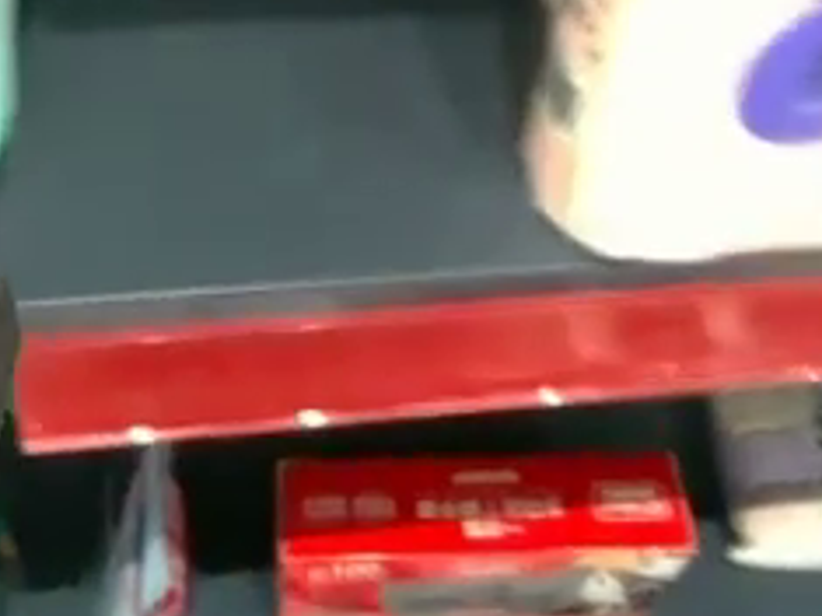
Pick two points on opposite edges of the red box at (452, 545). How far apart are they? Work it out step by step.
Physical size: about 23.6 cm
Edge pixels: (282, 550), (694, 539)
Apparent size = sqrt((694 - 282)^2 + (550 - 539)^2) = 412 px
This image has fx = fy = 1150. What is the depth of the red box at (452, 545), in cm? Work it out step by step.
Distance from the camera = focal length * physical size / apparent size = 1150 * 23.6 / 412 = 65.9 cm
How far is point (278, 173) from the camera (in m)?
0.388
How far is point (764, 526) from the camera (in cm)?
77.4
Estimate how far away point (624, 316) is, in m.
0.377
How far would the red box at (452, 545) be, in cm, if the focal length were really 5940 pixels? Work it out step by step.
Distance from the camera = focal length * physical size / apparent size = 5940 * 23.6 / 412 = 340.3 cm
